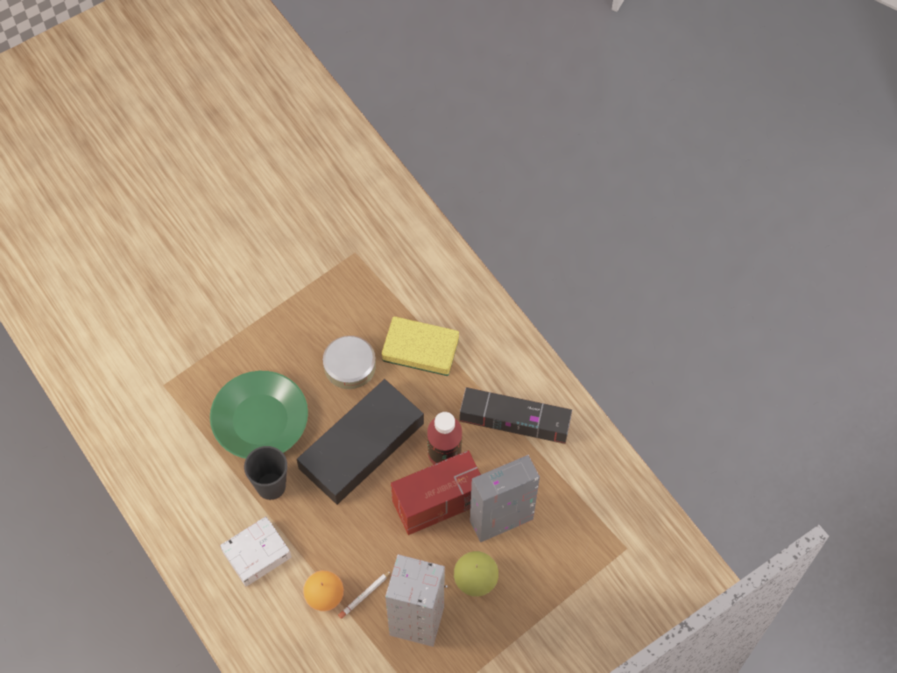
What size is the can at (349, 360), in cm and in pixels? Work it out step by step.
Physical span ≈ 8.9 cm
Edge pixels: (349, 336), (349, 388)
Span in the image = 388 − 336 = 52 px
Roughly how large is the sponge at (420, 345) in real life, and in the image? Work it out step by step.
Physical span ≈ 11.4 cm
Edge pixels: (386, 338), (453, 353)
Span in the image = √((453 − 386)² + (353 − 338)²) = 69 px
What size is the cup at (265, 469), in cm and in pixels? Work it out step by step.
Physical span ≈ 8.2 cm
Edge pixels: (265, 446), (265, 499)
Span in the image = 499 − 446 = 53 px
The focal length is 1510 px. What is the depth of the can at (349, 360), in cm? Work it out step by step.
Depth = focal length × physical span / span in the image = 1510 × 8.9 / 52 = 258.4 cm
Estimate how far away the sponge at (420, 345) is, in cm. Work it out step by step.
Depth = focal length × physical span / span in the image = 1510 × 11.4 / 69 = 249.5 cm
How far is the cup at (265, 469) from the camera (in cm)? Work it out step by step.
Depth = focal length × physical span / span in the image = 1510 × 8.2 / 53 = 233.6 cm
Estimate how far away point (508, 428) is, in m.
2.42
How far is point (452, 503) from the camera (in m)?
2.31
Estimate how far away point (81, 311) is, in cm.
253.1
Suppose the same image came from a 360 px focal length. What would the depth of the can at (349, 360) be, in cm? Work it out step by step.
Depth = focal length × physical span / span in the image = 360 × 8.9 / 52 = 61.6 cm
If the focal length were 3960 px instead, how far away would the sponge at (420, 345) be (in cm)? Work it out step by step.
Depth = focal length × physical span / span in the image = 3960 × 11.4 / 69 = 654.3 cm
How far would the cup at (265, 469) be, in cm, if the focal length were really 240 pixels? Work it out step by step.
Depth = focal length × physical span / span in the image = 240 × 8.2 / 53 = 37.1 cm
